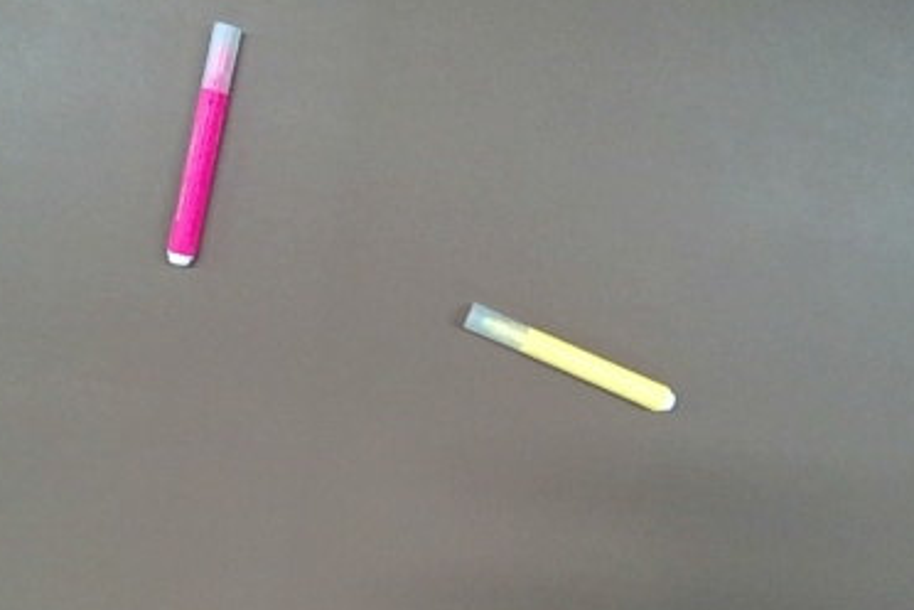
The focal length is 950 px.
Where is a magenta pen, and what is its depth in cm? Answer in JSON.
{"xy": [224, 38], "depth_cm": 52.5}
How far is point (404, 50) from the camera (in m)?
0.528
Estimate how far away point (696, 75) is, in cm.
53.0
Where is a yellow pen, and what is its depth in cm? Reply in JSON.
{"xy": [487, 323], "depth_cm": 55.8}
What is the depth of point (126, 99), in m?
0.535
